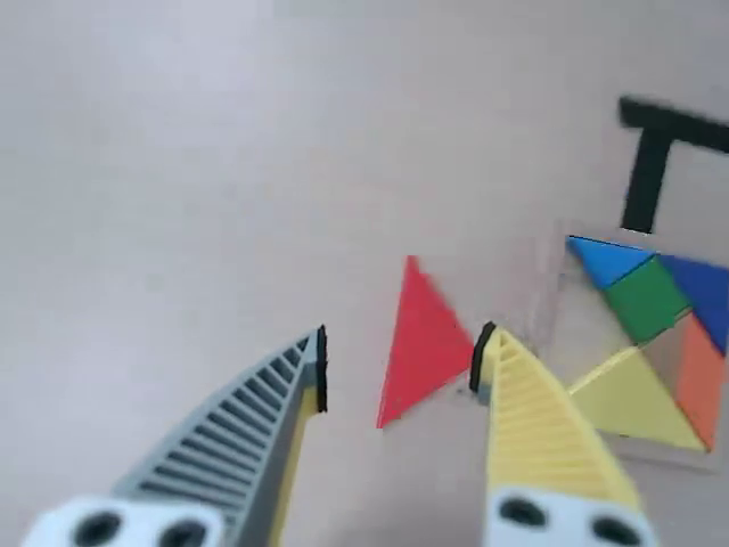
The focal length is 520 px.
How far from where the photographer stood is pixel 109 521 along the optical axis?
7.1 centimetres

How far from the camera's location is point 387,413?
0.279 m

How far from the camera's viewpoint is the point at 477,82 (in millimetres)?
279

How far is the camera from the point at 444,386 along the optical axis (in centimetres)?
28.0

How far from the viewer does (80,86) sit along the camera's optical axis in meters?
0.274

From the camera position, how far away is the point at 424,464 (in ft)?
0.925

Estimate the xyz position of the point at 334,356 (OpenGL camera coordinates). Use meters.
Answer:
(-0.010, -0.048, -0.277)

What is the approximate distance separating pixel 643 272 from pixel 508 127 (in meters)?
0.105

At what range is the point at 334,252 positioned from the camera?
0.277 m

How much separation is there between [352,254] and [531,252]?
96 millimetres

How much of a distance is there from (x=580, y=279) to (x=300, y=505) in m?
0.193

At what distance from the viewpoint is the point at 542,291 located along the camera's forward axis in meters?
0.278

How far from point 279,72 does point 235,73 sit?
2.4 centimetres

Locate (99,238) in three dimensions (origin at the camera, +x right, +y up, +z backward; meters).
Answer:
(-0.133, 0.015, -0.274)

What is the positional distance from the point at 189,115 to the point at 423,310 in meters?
0.162

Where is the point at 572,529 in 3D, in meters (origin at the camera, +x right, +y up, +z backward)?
(0.029, -0.035, -0.069)

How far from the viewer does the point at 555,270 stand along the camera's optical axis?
27.8cm

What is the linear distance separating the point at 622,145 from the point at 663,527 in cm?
21.1
